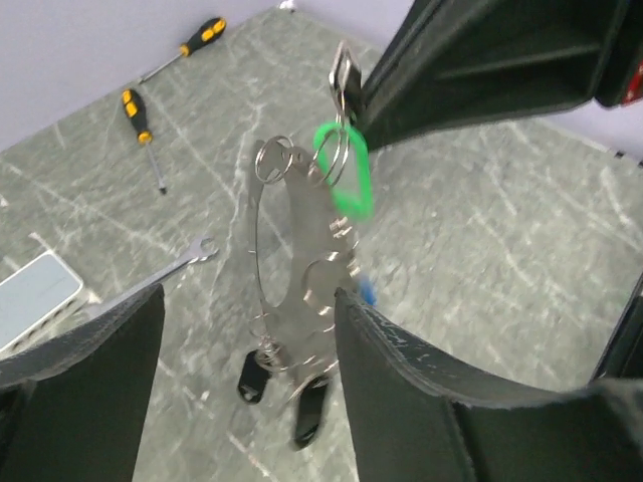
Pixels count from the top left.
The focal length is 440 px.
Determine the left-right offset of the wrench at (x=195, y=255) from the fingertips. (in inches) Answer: 3.0 to the left
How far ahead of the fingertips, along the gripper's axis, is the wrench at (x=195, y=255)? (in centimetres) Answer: 21.4
